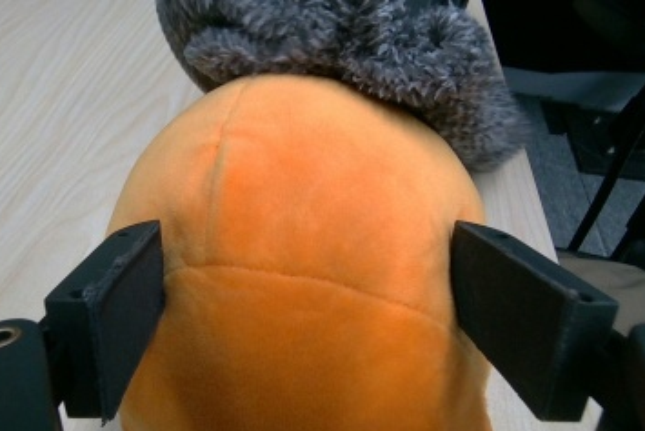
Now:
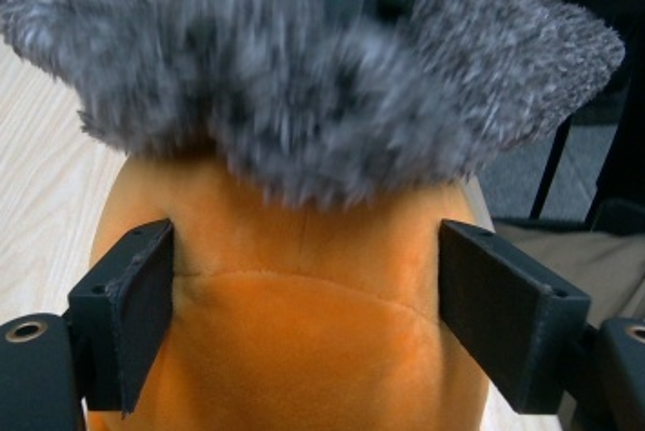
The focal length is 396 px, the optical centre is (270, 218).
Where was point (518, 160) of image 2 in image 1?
hidden
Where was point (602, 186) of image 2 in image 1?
[631, 229]
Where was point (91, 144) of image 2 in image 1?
[170, 93]
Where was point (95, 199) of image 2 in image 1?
hidden
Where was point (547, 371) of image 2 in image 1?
on the gripper
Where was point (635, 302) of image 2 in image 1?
out of view
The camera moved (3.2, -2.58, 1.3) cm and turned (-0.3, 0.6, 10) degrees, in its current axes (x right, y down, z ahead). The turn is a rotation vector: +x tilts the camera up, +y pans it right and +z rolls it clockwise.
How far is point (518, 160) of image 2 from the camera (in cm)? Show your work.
In image 1: hidden, so can't triangulate
Depth ~ 105.5 cm
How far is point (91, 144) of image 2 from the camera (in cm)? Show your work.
In image 1: (170, 93)
Lens distortion: small
With the camera's turn undone = (170, 93) rotated by (0.3, -0.6, -10) degrees = (145, 110)
Disparity in x = 145 - 91 = 54 px
Pixels from centre = 145 - 270 = -125 px
Depth = (focal length * move right - pixels from centre * move ahead) / disparity = (396 * 3.2 - (-125) * 1.3) / 54 = (1267.2 - (-162.5)) / 54 = 1429.7 / 54 = 26.5 cm
